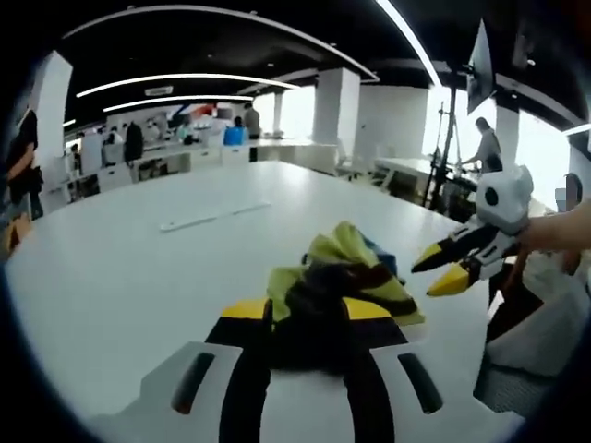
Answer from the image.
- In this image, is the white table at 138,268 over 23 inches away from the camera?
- Nope
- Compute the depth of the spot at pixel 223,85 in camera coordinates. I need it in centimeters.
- Roughly 481.6 centimeters.
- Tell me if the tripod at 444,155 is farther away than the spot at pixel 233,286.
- Yep
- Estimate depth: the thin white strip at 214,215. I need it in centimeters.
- Close to 44.5 centimeters.
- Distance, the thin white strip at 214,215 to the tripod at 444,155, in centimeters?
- roughly 95.7 centimeters
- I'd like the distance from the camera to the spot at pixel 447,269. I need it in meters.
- Maybe 0.300 meters.
